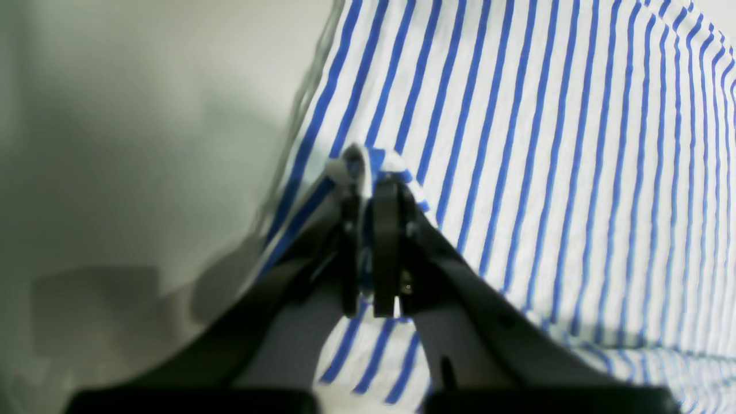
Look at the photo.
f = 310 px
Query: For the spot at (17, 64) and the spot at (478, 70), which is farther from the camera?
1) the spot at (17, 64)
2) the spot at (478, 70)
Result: 2)
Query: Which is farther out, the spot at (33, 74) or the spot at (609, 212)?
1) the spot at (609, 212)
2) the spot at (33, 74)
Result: 1)
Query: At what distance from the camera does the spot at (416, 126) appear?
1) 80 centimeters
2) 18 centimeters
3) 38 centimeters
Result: 2)
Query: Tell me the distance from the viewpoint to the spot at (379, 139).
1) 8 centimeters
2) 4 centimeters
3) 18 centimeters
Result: 3)
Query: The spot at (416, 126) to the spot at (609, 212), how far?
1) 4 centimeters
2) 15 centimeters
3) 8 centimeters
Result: 2)
